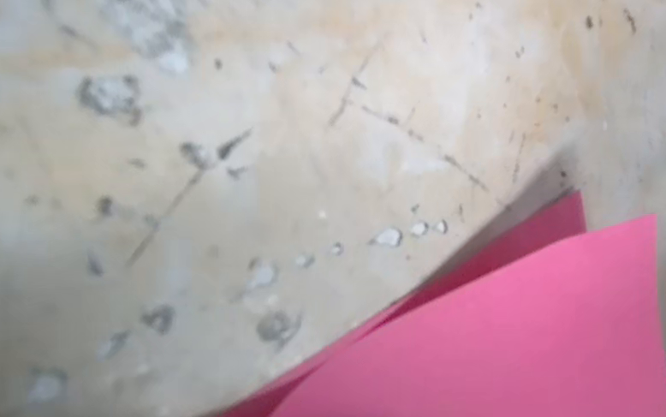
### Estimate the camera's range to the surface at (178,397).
It's about 7.7 cm away.

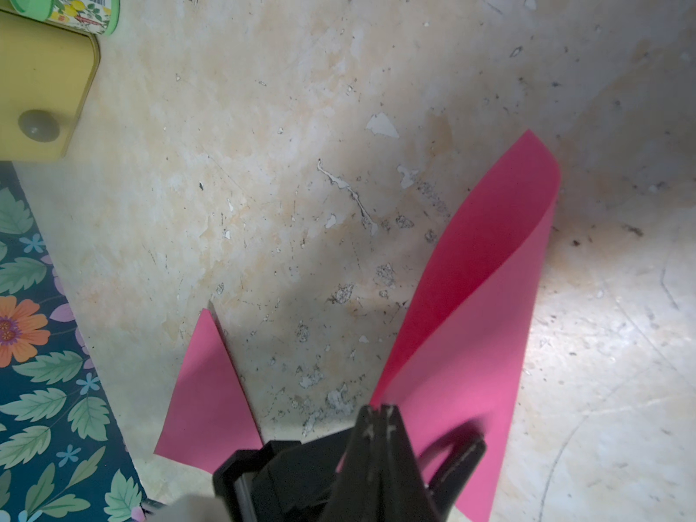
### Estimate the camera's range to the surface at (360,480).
It's about 6.6 cm away.

